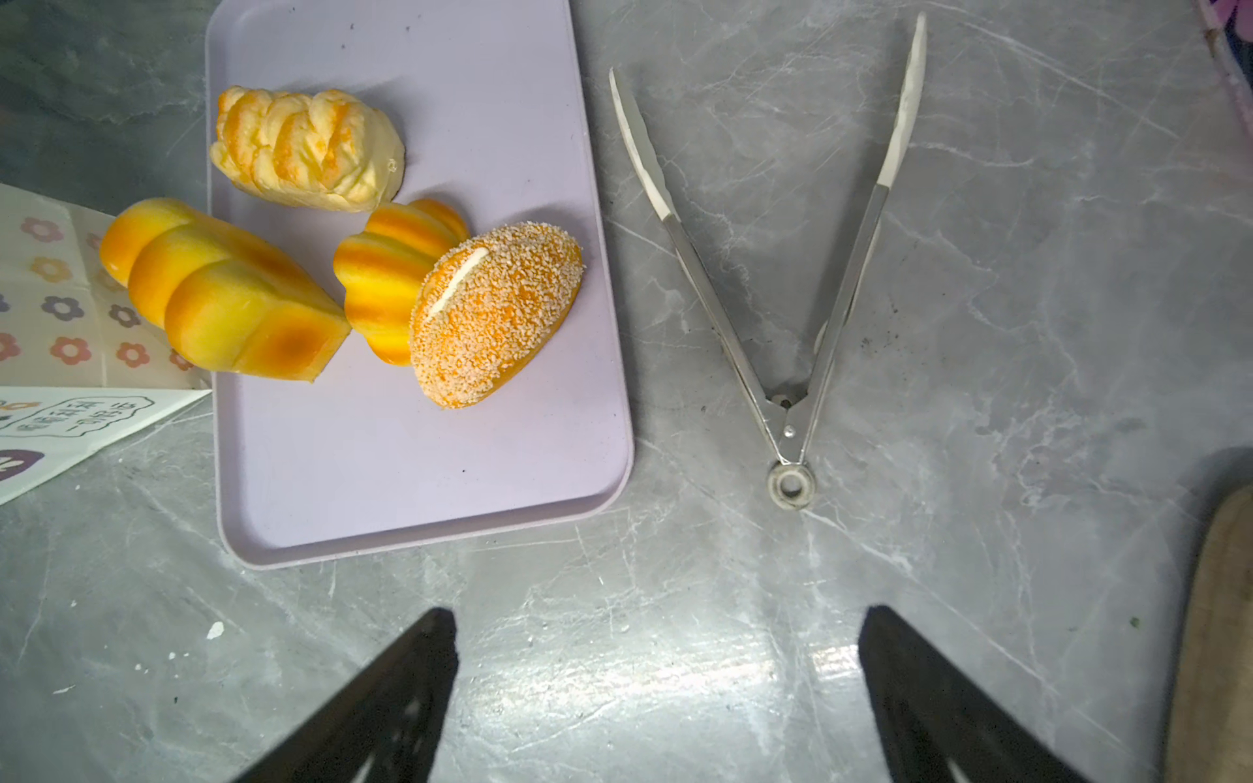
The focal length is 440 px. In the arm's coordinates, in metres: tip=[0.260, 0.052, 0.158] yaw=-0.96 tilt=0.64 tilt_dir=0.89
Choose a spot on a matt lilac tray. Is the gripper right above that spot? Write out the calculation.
Matt lilac tray: pixel (350, 468)
Spot straight below the gripper: (707, 518)
Offset right in the picture ~ -0.221 m
Offset up in the picture ~ 0.024 m
Picture right, in the arm's axes = (cos(yaw), sin(yaw)) = (cos(-0.96), sin(-0.96)) = (0.574, -0.819)
Picture up, in the arm's axes = (-sin(yaw), cos(yaw)) = (0.819, 0.574)
Move = offset right * picture right + offset up * picture up = -0.221 * (0.574, -0.819) + 0.024 * (0.819, 0.574) = (-0.107, 0.195) m
New position = tip + move = (0.260, 0.052) + (-0.107, 0.195) = (0.153, 0.247) m
Length of the move = sqrt((-0.107)**2 + 0.195**2) = 0.222 m
Lined up (within 0.02 m)? 0.222 >= 0.02, so no
